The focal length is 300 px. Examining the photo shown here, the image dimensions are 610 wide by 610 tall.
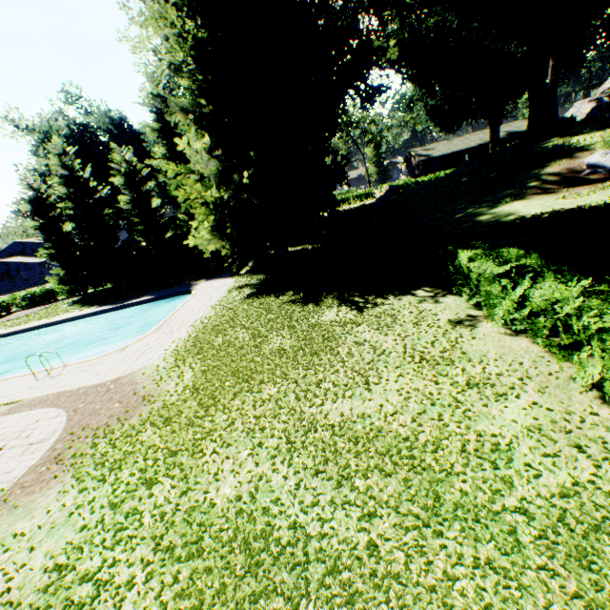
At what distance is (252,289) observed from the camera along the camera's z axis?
18.2m

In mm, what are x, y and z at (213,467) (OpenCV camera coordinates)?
(-1869, 3303, 6199)

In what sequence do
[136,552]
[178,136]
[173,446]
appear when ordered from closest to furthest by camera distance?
[136,552] < [173,446] < [178,136]

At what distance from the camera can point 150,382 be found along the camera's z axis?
1036 centimetres

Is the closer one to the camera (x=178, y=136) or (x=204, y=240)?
(x=204, y=240)

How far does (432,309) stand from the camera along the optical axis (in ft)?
33.6

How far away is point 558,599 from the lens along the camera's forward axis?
3.27 metres

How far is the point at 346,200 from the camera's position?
57812 mm

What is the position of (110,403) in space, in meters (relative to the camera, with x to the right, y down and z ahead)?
(-6.20, 3.14, 9.70)

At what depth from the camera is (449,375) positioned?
7.02m

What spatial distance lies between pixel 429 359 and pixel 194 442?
594cm

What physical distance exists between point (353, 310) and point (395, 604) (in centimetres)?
886

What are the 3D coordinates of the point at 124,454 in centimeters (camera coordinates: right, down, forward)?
(-422, 349, 713)

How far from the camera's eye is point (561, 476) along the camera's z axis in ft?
14.5

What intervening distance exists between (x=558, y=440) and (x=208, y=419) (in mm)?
7048

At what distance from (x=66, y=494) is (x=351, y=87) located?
4267cm

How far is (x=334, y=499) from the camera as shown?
494 centimetres

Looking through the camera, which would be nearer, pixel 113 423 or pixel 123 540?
pixel 123 540

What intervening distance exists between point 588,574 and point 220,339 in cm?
1119

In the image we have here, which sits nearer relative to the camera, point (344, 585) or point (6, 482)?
point (344, 585)

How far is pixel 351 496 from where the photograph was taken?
4.93m

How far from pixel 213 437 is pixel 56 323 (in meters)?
24.8

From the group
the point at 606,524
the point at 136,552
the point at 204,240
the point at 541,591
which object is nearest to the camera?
the point at 541,591
